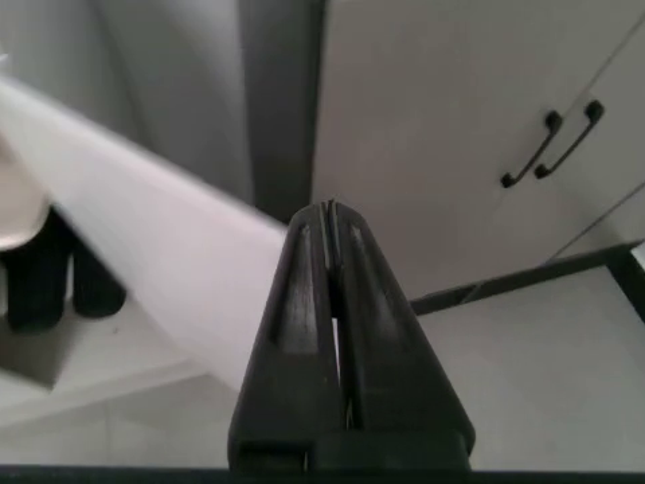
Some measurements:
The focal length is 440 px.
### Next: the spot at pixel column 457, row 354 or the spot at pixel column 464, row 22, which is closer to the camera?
spot at pixel column 464, row 22

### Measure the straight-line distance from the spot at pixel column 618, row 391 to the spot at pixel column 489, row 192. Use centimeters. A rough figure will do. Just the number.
79

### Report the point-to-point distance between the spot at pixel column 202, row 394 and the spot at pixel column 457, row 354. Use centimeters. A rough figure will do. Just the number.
61

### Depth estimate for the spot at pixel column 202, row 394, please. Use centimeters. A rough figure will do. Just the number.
98

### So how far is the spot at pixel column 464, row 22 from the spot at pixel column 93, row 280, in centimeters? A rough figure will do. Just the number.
59

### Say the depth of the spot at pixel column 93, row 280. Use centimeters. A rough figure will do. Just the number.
65

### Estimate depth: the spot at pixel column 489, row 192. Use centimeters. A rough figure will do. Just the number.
61

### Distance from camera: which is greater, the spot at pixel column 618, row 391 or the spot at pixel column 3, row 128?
spot at pixel column 618, row 391

